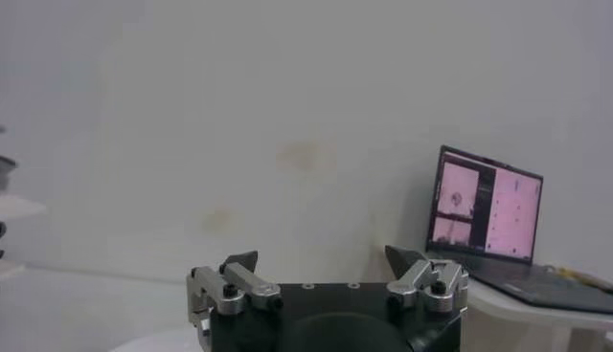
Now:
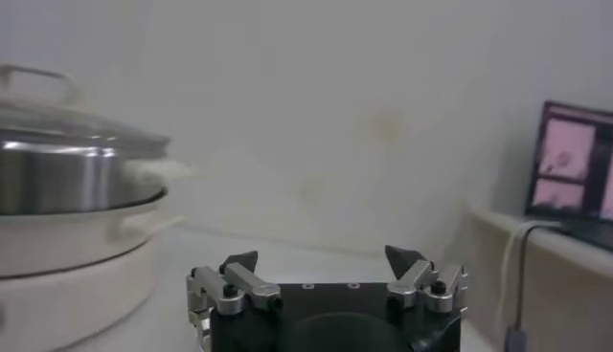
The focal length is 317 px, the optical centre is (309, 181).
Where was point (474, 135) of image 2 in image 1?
[382, 173]
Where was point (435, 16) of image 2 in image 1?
[348, 58]
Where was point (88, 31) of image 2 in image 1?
out of view
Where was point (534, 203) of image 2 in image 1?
[433, 239]
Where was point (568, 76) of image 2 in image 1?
[458, 125]
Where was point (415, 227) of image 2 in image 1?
[325, 263]
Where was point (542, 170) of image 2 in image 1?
[440, 209]
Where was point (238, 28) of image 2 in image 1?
[141, 41]
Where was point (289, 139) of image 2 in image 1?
[194, 167]
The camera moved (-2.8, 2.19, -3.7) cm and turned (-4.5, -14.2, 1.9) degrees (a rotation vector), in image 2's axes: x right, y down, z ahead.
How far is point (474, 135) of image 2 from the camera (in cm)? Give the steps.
Same point in image 1: (382, 173)
Lens distortion: small
Corrected for the turn = (382, 173) rotated by (4.5, 14.2, -1.9) degrees = (472, 142)
Shift in y = 142 - 135 = 7 px, too small to triangulate
Depth by eye ~ 76.4 cm
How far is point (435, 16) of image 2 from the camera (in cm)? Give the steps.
Same point in image 1: (348, 58)
Lens distortion: small
Corrected for the turn = (348, 58) rotated by (4.5, 14.2, -1.9) degrees = (430, 16)
Shift in x = 430 - 435 = -5 px, too small to triangulate
Depth by eye ~ 73.5 cm
